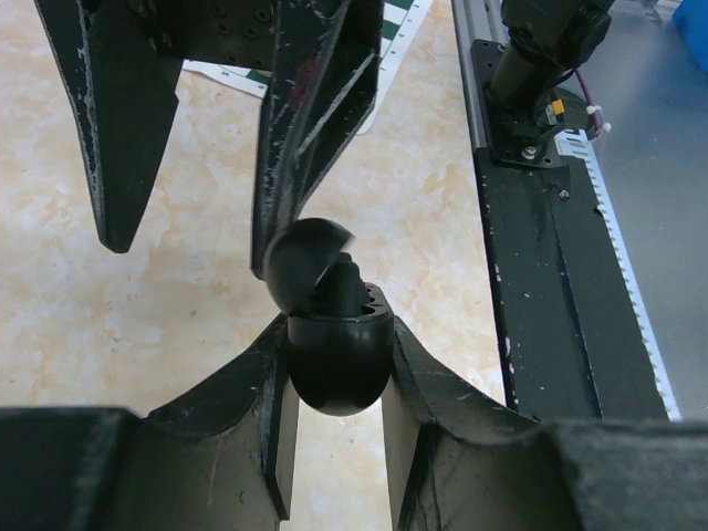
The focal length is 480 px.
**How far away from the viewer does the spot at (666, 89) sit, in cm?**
Approximately 59.7 cm.

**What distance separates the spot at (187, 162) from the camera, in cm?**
Approximately 39.2 cm.

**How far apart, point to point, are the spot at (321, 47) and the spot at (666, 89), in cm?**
Approximately 64.3 cm.

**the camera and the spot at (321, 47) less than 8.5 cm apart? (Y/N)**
N.

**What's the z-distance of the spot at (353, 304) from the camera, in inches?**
Approximately 4.1 in.

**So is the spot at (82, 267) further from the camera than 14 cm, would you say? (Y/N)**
Y.

